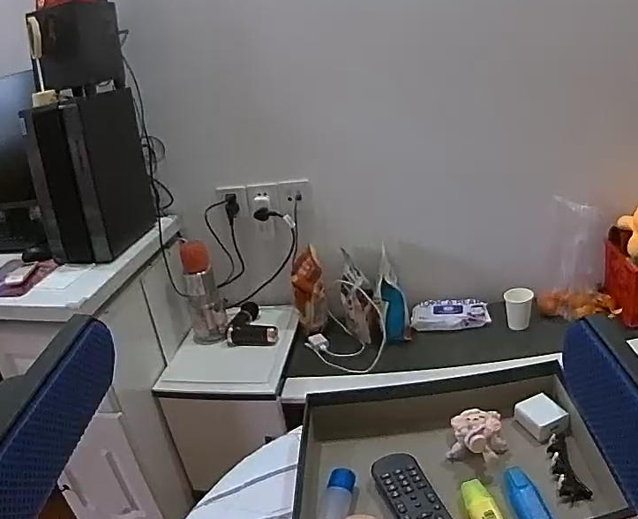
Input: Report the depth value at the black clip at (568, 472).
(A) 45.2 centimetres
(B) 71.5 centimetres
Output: A
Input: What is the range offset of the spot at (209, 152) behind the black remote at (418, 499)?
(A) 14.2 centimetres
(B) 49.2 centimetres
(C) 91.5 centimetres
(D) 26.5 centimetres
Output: C
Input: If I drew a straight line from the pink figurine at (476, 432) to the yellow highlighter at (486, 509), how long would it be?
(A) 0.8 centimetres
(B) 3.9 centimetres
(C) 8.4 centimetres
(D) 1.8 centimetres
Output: C
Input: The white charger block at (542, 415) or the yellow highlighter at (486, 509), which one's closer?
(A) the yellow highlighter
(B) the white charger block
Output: A
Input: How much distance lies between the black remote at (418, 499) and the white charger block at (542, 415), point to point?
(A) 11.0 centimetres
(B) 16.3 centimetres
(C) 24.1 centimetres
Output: B
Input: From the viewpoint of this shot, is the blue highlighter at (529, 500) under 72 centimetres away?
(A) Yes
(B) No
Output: A
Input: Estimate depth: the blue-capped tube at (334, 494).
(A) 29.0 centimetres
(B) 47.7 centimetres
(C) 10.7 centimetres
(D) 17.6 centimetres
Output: B
